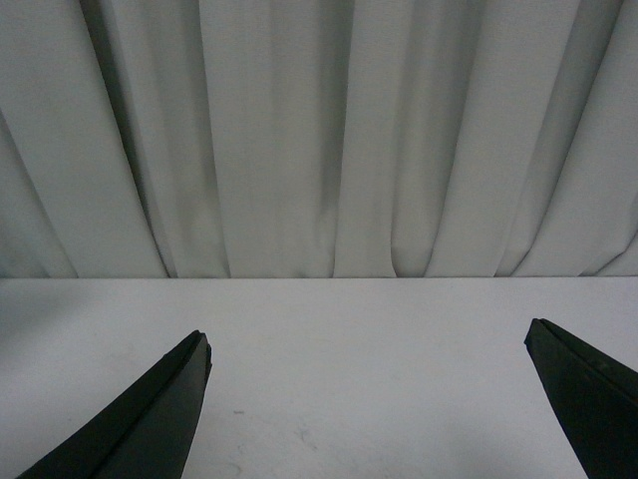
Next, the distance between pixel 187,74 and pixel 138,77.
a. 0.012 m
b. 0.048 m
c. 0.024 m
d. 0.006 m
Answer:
b
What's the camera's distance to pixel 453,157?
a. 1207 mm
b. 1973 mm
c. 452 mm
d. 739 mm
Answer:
c
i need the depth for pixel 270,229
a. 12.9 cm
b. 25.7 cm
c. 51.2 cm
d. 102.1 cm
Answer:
c
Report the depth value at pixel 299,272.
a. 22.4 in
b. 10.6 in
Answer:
a
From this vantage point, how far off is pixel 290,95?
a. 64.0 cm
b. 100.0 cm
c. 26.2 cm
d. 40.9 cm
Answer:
d
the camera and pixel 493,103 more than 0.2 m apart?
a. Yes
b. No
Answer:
a
